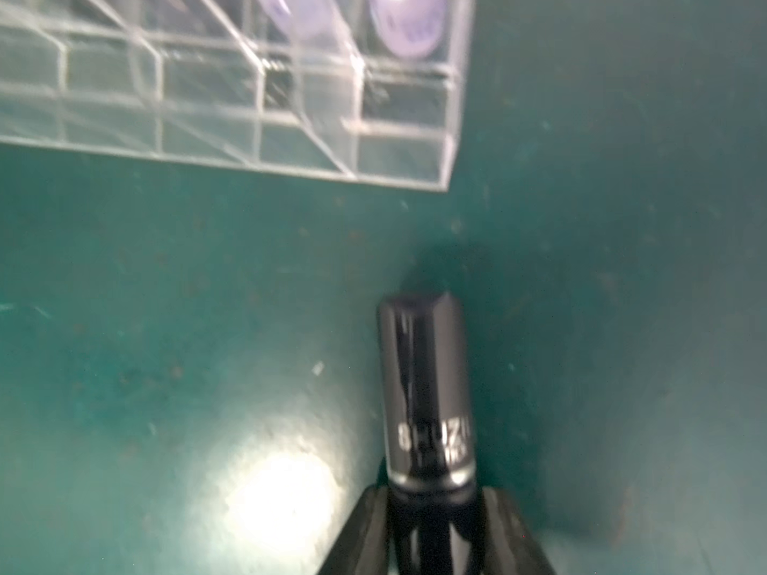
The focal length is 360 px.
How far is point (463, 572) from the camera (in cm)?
7.8
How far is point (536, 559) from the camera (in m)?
0.072
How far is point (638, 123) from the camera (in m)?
0.093
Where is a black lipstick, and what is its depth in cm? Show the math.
Position in the image: (443, 459)
Edge pixels: (386, 467), (475, 461)
Apparent size = √((475 − 386)² + (467 − 461)²) = 89 px
Real size ≈ 2.0 cm
Depth = focal length × real size / apparent size = 360 × 2.0 / 89 = 8.1 cm
